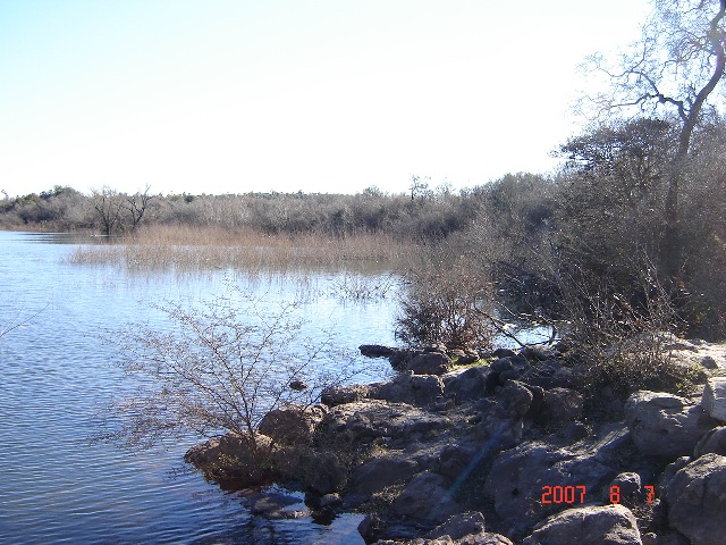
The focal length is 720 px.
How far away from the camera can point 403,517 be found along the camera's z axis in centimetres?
781

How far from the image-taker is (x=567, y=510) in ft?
20.9

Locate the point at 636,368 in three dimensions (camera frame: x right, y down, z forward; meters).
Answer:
(3.24, 1.14, 8.53)

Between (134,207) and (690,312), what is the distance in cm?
4896

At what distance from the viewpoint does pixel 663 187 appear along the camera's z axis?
1686cm

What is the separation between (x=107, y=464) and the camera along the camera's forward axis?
933 centimetres

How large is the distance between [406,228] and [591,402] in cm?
3045

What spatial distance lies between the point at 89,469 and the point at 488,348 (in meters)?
8.77

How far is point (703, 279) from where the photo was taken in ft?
45.4

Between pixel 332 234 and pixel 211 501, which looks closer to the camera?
pixel 211 501

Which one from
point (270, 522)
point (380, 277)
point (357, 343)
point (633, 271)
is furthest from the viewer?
point (380, 277)

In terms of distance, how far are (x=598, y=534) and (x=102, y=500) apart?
553 cm

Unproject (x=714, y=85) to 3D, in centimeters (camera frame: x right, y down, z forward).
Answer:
(829, -441, 1702)

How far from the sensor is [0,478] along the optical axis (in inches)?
345

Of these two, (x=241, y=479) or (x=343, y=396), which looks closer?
(x=241, y=479)

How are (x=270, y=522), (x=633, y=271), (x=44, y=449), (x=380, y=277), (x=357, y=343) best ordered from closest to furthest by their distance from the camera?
1. (x=270, y=522)
2. (x=44, y=449)
3. (x=633, y=271)
4. (x=357, y=343)
5. (x=380, y=277)

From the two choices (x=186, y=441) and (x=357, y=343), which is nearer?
(x=186, y=441)

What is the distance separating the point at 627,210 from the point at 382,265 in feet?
53.1

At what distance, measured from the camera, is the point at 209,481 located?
8945 millimetres

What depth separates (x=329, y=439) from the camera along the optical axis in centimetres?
948

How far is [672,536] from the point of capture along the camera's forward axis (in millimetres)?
5754

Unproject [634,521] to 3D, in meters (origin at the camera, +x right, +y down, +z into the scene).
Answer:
(2.17, 1.98, 5.74)

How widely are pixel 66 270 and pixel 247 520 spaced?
24431mm
